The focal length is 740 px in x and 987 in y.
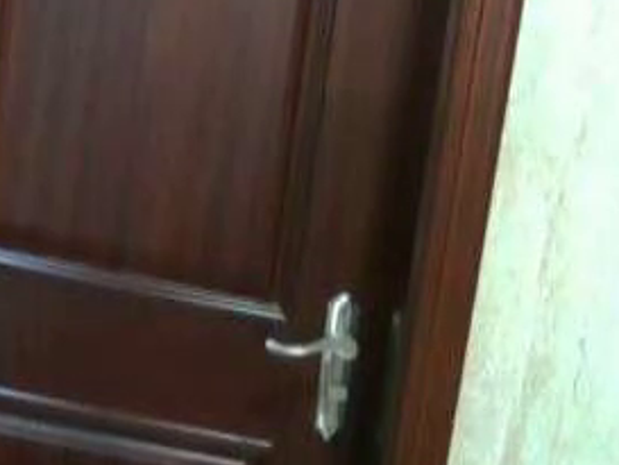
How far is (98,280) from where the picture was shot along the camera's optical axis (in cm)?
95.0

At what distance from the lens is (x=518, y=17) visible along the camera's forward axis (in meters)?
0.918

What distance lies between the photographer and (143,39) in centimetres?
96.0

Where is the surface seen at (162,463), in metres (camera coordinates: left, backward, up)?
(0.200, -0.975, -0.234)

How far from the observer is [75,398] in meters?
0.950

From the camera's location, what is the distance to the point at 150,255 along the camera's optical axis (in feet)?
3.180

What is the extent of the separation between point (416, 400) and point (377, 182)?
22.6 cm

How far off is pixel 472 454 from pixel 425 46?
15.17 inches

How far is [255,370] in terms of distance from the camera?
39.05 inches

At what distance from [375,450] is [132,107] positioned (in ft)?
1.496

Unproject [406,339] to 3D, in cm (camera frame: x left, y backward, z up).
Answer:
(-11.3, -92.2, -9.7)

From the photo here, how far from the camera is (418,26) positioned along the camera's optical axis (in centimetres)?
101.0

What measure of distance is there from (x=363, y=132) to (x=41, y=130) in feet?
1.378

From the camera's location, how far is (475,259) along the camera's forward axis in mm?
914

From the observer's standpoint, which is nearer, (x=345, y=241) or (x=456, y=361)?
(x=456, y=361)

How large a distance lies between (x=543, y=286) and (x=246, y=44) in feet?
1.406

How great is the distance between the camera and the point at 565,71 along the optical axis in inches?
37.55

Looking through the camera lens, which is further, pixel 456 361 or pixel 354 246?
pixel 354 246

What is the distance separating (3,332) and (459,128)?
0.600 meters

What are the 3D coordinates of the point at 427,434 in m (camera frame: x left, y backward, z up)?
(-0.137, -0.912, -0.181)
